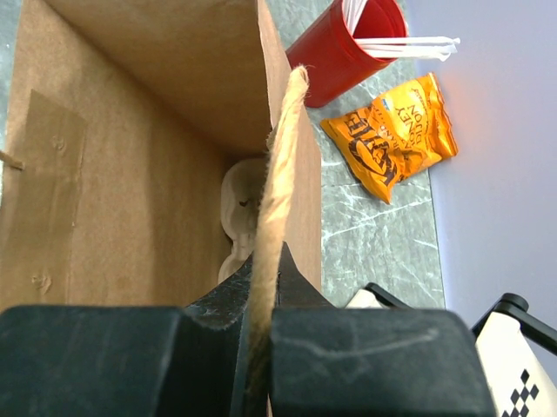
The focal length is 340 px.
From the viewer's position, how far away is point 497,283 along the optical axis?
1.869ft

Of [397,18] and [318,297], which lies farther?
[397,18]

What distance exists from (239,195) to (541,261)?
1.520 ft

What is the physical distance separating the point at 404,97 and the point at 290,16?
0.788 ft

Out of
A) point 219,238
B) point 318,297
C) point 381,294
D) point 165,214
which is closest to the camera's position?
point 318,297

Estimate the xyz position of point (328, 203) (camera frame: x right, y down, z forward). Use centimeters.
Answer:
(6.8, -0.5, 53.7)

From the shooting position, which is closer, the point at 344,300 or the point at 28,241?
the point at 28,241

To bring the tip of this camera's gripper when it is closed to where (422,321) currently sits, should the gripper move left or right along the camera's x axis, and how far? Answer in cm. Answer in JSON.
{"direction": "right", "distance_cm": 1.9}

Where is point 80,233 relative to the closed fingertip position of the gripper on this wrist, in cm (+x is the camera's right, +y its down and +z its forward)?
(-11.6, -0.3, 5.2)

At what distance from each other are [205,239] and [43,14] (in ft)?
0.750

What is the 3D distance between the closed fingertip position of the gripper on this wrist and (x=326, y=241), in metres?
0.385

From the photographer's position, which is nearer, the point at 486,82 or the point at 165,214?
the point at 165,214

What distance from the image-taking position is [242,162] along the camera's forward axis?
1.336 feet

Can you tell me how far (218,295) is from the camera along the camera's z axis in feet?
0.284

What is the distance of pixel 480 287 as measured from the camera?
0.594 meters

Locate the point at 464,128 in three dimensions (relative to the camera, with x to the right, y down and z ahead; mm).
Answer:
(319, -140, 605)

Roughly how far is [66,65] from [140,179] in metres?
0.092

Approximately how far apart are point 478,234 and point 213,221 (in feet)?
1.548

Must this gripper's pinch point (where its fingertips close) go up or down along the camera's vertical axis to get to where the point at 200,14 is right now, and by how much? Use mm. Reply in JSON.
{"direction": "up", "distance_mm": 123}

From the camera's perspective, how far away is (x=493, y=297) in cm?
57.6

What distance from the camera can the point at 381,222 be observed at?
58.4 centimetres

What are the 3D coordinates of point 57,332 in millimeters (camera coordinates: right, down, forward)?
(-22, 12, 33)

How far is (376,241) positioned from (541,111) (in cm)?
31.0

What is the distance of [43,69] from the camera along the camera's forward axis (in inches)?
6.86

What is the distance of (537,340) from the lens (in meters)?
0.343

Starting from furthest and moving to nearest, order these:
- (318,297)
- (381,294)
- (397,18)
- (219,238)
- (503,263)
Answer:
(503,263) > (381,294) > (397,18) > (219,238) > (318,297)

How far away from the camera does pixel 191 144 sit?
0.333 m
